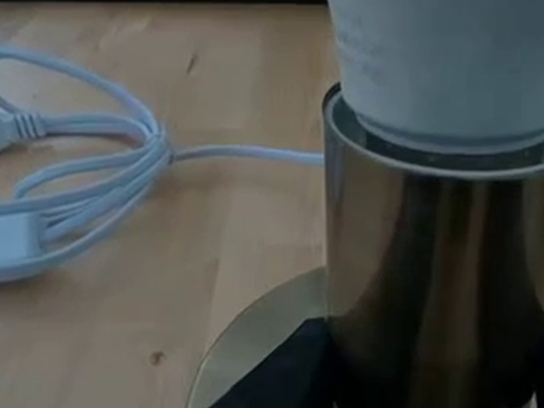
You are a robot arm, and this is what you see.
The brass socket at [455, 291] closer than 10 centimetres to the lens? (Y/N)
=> Y
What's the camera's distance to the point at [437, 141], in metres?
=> That's 0.068 metres.
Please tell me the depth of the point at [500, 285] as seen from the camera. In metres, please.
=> Estimated at 0.073 metres.
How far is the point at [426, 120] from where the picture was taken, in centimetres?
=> I'd say 6.7 centimetres.
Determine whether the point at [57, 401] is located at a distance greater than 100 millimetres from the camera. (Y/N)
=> Y
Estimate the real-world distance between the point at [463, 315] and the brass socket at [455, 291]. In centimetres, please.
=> Around 0.5 centimetres.
